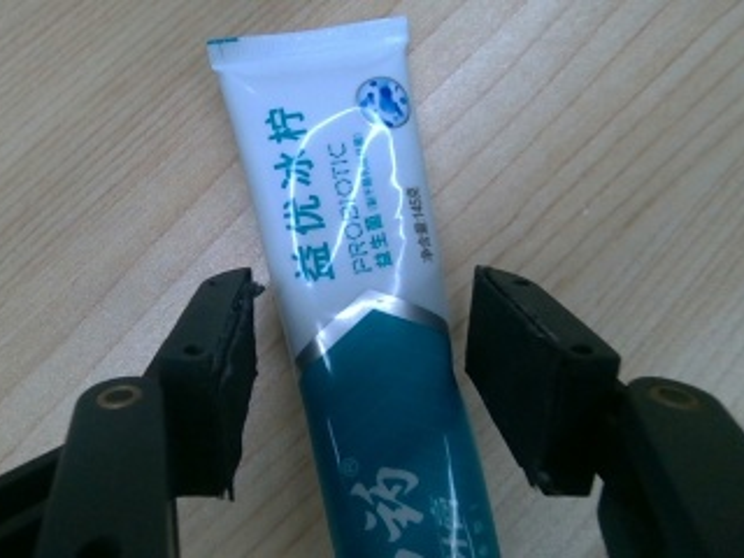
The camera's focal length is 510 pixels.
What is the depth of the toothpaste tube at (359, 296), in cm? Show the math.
Real size ≈ 3.3 cm
Edges: (281, 310), (439, 282)
Apparent size = √((439 − 281)² + (310 − 282)²) = 160 px
Distance from the camera = focal length × real size ÷ apparent size = 510 × 3.3 ÷ 160 = 10.5 cm
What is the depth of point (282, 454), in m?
0.119
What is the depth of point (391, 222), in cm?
10.5
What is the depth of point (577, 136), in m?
0.117
